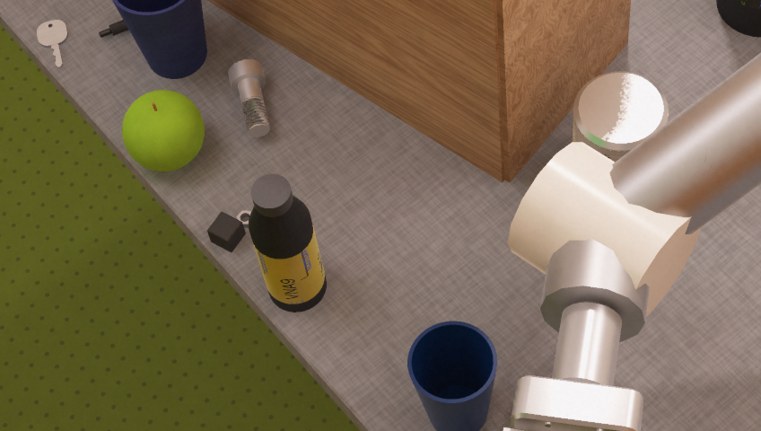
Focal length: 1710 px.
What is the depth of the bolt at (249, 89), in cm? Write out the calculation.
True span ~ 7.1 cm
Edges: (243, 59), (260, 136)
Span in the image = sqrt((260 - 243)**2 + (136 - 59)**2) = 79 px
Distance from the camera = focal length * true span / span in the image = 1710 * 7.1 / 79 = 153.7 cm
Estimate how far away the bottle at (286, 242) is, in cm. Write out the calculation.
True span ~ 4.7 cm
Edges: (256, 251), (314, 234)
Span in the image = sqrt((314 - 256)**2 + (251 - 234)**2) = 60 px
Distance from the camera = focal length * true span / span in the image = 1710 * 4.7 / 60 = 133.9 cm
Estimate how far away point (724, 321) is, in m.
1.356
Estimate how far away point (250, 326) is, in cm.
243.8
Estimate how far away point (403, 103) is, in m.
1.448
